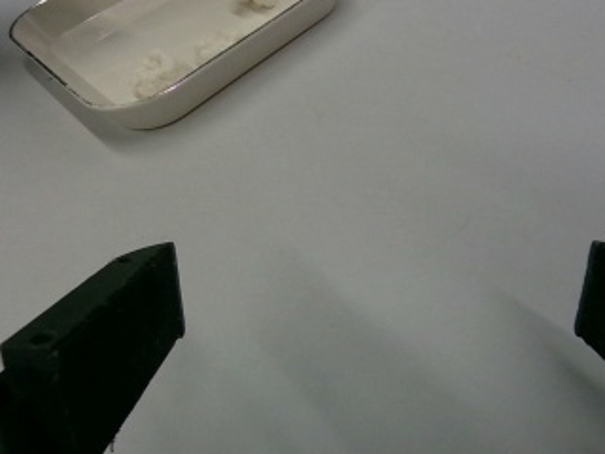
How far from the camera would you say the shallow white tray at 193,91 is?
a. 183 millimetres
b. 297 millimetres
a. 183 millimetres

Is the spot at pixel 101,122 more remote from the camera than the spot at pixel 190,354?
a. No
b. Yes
b. Yes

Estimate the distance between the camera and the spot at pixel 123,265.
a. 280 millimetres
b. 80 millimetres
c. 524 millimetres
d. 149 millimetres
b. 80 millimetres

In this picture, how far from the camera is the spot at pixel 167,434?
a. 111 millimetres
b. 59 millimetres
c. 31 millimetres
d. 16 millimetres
a. 111 millimetres

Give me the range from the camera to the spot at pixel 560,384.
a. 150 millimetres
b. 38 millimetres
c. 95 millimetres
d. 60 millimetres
c. 95 millimetres

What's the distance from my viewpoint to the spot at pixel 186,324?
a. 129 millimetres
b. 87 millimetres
a. 129 millimetres

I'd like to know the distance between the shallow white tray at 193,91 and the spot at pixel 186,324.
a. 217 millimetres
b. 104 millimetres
b. 104 millimetres

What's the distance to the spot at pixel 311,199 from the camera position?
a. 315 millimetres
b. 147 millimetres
b. 147 millimetres

